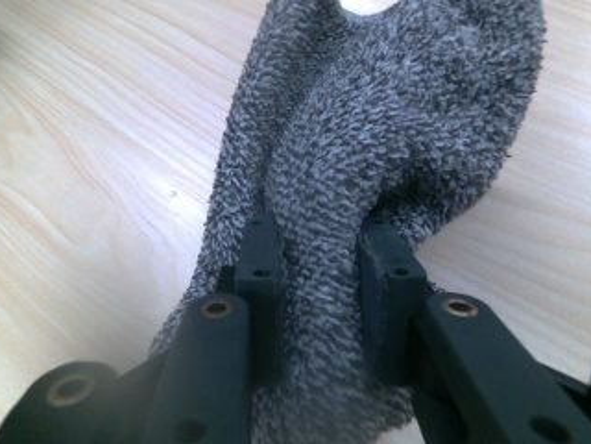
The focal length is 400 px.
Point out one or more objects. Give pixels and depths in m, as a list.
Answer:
- cloth [405,121]: 0.093 m

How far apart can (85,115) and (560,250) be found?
249mm

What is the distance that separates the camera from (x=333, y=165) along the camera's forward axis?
0.308 ft

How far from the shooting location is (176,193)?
0.20 metres

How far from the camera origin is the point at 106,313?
171mm

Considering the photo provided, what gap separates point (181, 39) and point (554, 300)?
24.2 cm

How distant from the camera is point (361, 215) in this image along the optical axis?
9.5 centimetres

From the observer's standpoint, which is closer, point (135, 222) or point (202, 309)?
point (202, 309)

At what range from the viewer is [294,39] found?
108mm

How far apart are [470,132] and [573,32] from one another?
18.4 cm

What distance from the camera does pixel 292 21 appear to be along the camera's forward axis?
109 millimetres

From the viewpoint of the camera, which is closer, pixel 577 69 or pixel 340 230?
pixel 340 230

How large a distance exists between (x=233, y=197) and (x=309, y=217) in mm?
23

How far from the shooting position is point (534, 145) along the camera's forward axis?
191 millimetres

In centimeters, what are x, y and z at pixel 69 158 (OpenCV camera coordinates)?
(-12.4, -3.5, 21.4)

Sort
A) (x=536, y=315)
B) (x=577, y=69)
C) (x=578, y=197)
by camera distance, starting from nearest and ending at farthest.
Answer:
(x=536, y=315) → (x=578, y=197) → (x=577, y=69)

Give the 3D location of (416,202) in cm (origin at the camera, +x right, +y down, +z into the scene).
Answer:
(3.0, -0.5, 10.2)

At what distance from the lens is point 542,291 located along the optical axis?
16.1cm
